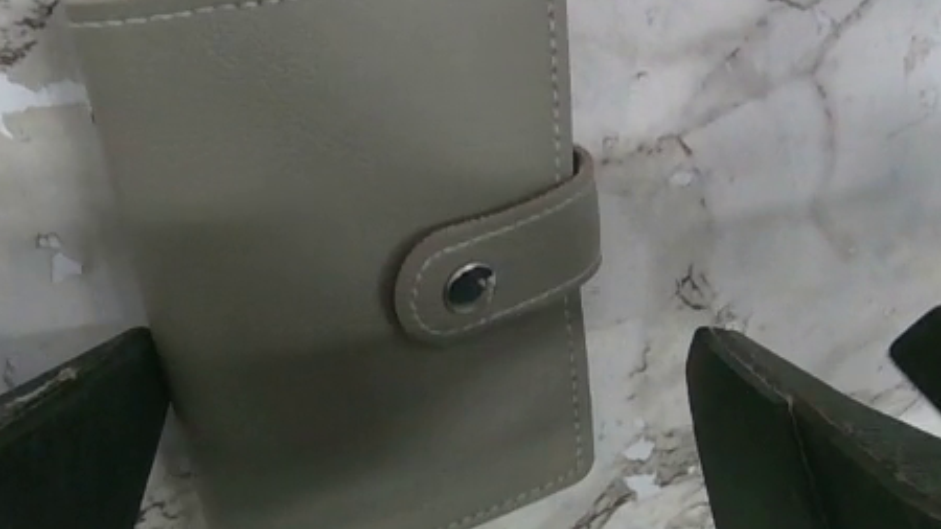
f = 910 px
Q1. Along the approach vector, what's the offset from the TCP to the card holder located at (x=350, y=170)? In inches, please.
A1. That'd be 0.6 in.

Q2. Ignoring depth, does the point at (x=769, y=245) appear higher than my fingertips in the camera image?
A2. Yes.

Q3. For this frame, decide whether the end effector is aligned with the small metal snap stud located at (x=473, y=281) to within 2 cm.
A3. yes

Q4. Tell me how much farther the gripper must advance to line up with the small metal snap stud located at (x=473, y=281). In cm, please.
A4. Approximately 1.0 cm.

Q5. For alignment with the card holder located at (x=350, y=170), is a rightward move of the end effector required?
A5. no

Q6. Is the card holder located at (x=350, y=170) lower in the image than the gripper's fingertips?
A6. No.

